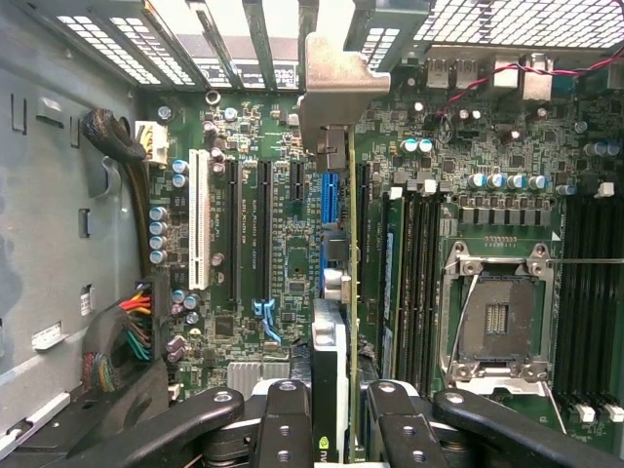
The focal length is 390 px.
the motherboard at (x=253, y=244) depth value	248 millimetres
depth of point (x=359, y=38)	160 millimetres
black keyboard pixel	not in the image
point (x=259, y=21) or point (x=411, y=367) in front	point (x=259, y=21)
